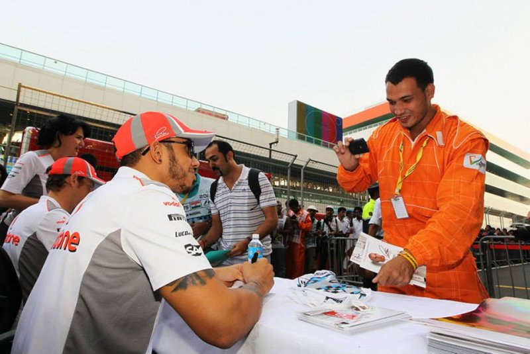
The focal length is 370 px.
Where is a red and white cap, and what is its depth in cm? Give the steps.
Pixel: (156, 132)
Edge pixels: (114, 135), (214, 133)
Span in pixels = sqrt((214 - 114)^2 + (135 - 133)^2) = 100 px
True span: about 24.6 cm
Depth = focal length * true span / span in pixels = 370 * 24.6 / 100 = 91.0 cm
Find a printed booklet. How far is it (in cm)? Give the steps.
Pixel: (353, 317)
Edge pixels: (299, 319), (409, 317)
Span in pixels = sqrt((409 - 299)^2 + (319 - 317)^2) = 110 px
True span: about 21.8 cm
Depth = focal length * true span / span in pixels = 370 * 21.8 / 110 = 73.3 cm
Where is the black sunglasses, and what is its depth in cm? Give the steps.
Pixel: (185, 143)
Edge pixels: (142, 151), (194, 147)
Span in pixels = sqrt((194 - 142)^2 + (151 - 147)^2) = 52 px
True span: about 13.7 cm
Depth = focal length * true span / span in pixels = 370 * 13.7 / 52 = 97.5 cm
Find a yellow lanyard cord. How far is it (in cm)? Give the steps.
Pixel: (410, 168)
Edge pixels: (395, 194), (427, 136)
Span in pixels = sqrt((427 - 395)^2 + (194 - 136)^2) = 66 px
True span: about 21.1 cm
Depth = focal length * true span / span in pixels = 370 * 21.1 / 66 = 118.3 cm
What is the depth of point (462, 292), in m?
1.04
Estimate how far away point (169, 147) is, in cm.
92.1
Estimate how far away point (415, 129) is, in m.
1.22
